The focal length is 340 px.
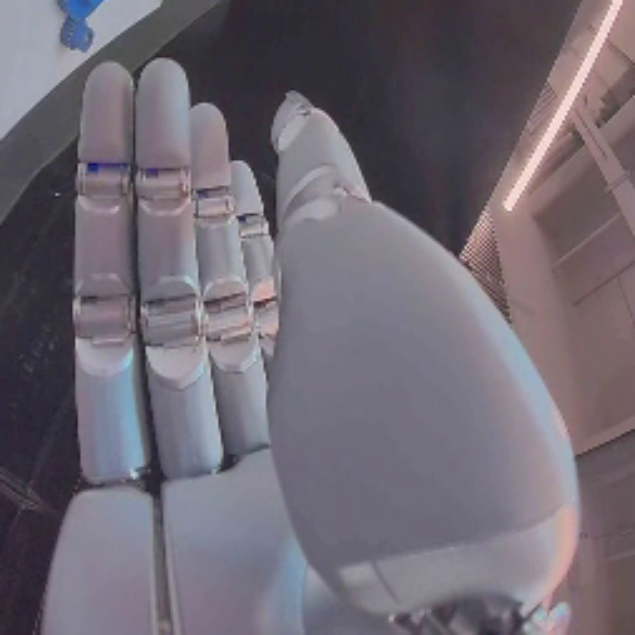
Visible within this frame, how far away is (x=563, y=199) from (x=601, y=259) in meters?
0.63

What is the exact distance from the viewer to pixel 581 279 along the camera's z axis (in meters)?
2.15

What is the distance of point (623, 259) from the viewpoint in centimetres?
185.8

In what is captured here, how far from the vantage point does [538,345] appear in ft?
5.49

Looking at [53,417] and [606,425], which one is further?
[606,425]

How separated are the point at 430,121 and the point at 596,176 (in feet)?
7.53

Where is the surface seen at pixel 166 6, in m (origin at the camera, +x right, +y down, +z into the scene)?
(-0.198, -0.303, 0.325)

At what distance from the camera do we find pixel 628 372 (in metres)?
1.62

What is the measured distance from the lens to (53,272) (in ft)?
2.01

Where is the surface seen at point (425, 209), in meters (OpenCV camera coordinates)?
(0.381, -0.298, 1.127)

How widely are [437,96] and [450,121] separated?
8.4 cm

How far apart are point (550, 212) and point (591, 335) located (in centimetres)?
104.6

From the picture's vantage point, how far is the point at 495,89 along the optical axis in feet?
2.98

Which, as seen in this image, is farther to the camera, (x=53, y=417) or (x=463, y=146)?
(x=463, y=146)

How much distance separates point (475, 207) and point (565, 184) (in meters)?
2.04

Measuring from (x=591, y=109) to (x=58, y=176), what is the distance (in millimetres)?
3503

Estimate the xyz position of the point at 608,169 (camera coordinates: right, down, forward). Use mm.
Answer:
(2005, -721, 1691)

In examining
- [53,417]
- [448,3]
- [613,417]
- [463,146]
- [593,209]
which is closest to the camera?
[53,417]

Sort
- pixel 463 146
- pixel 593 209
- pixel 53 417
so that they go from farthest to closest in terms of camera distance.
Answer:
pixel 593 209
pixel 463 146
pixel 53 417

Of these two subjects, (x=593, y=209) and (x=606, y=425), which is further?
(x=593, y=209)

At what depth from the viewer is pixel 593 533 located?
4.024 feet

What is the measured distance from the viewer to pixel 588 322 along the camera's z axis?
199.9cm

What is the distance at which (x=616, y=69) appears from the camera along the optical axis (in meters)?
1.93
